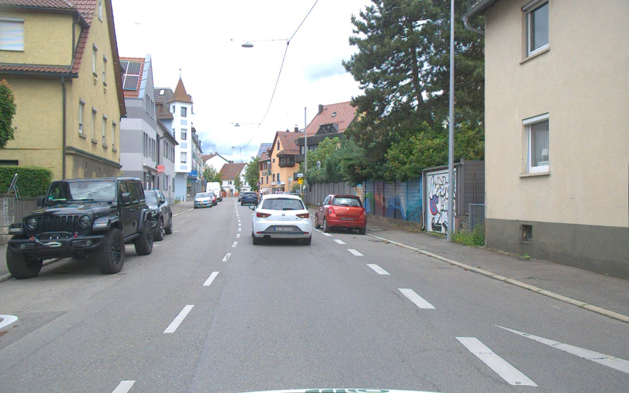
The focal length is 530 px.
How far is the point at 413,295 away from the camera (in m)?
8.26

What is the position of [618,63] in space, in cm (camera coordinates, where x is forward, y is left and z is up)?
(1049, -592, 247)

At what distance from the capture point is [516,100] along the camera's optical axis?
14.2 m

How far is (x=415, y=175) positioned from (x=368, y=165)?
3924 mm

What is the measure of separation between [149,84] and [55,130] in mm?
22144

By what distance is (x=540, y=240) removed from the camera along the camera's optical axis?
13.2 m

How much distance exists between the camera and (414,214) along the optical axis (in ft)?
73.5

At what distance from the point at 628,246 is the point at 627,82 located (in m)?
3.02

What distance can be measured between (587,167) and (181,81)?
69.3 m

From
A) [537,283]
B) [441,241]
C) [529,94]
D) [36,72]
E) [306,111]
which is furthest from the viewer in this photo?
[306,111]

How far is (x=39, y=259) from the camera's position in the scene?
10245mm

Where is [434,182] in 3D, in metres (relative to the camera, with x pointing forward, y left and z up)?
(20.37, -4.41, 0.39)

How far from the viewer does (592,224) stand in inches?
442

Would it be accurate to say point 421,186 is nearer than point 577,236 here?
No

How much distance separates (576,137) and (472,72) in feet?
36.8

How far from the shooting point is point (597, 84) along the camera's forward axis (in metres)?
11.1

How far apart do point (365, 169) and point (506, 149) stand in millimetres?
11123

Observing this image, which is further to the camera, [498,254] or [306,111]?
[306,111]

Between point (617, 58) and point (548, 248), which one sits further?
point (548, 248)

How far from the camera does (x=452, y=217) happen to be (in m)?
17.7

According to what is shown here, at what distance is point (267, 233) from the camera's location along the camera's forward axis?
14544mm

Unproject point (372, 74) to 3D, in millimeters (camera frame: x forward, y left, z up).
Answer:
(22335, -2246, 4765)

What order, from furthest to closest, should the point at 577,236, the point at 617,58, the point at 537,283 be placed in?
the point at 577,236 → the point at 617,58 → the point at 537,283
